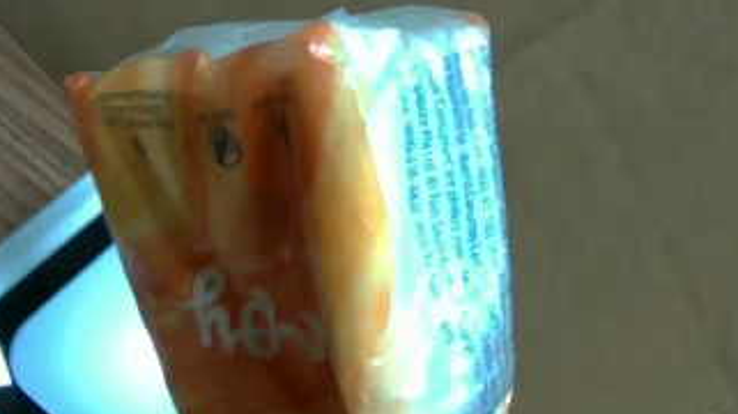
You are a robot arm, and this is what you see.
Query: Between the spot at (125,295) and the spot at (19,63), how far is it? I need it in centimetres. Tell me briefly.
Result: Roughly 13.0 cm in a straight line.
Query: Relative to the camera, is the spot at (90,51) farther off than the spot at (663,132)? (Y/N)
Result: Y
Query: So how far away from us is the spot at (727,157) in this picture? I need it in centimetres. Tell me briefly.
Result: It's 19.2 cm away.
Query: camera to the spot at (19,63) longer than camera to the spot at (109,320)? (Y/N)
Result: Y
Query: For this image, determine the depth of the spot at (366,254). I need it in centimetres. Tell me briefly.
Result: I'd say 7.2 cm.
Query: The spot at (125,295): more than 10 cm from the lens or not? (Y/N)
Result: Y
Query: If I drew a straight line from the spot at (90,51) to the spot at (366,254), how long would it be? I need it in centimetres. Tell me briefly.
Result: About 20.9 cm apart.
